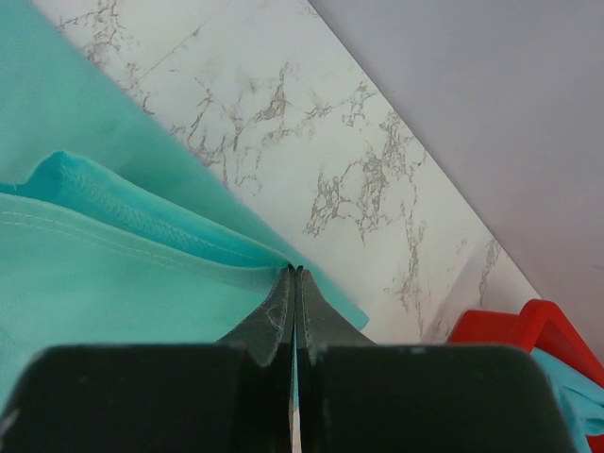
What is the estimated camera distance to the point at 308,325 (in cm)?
8.9

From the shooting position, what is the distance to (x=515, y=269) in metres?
0.385

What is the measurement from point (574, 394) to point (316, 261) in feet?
0.791

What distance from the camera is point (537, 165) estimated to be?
0.279 metres

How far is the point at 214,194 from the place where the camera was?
24.2 centimetres

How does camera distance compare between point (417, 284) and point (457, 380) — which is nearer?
point (457, 380)

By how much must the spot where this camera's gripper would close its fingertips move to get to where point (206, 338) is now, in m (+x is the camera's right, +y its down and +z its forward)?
(-0.054, 0.045, 0.068)

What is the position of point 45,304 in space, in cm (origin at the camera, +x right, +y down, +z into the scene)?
(-13.0, 3.9, 18.7)

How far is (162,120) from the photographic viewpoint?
0.233m

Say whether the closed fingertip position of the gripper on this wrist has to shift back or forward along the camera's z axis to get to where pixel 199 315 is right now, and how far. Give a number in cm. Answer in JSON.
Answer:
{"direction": "forward", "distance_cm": 6.5}

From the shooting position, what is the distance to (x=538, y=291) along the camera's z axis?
397 mm

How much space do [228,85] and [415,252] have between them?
20.5 centimetres

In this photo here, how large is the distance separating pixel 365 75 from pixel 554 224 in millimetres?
205

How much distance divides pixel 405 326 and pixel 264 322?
252mm

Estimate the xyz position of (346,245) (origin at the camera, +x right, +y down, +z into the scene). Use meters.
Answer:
(0.037, 0.015, 0.291)

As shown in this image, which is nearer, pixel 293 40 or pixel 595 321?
pixel 293 40

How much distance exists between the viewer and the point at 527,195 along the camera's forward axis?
307 mm

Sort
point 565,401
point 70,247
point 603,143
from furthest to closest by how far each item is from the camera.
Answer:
point 565,401 > point 603,143 > point 70,247

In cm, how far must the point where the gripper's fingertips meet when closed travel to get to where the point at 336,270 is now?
14.1

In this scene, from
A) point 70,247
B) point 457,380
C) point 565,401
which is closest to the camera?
point 457,380

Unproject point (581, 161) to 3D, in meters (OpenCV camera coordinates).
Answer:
(0.197, -0.046, 0.255)

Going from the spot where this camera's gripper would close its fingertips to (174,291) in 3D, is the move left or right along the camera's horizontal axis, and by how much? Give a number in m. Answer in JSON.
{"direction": "left", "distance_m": 0.070}

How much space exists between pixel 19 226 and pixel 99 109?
80mm

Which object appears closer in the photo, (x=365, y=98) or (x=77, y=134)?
(x=77, y=134)

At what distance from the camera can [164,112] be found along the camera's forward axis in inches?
9.19

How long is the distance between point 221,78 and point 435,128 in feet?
0.592

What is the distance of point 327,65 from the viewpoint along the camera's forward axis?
0.289m
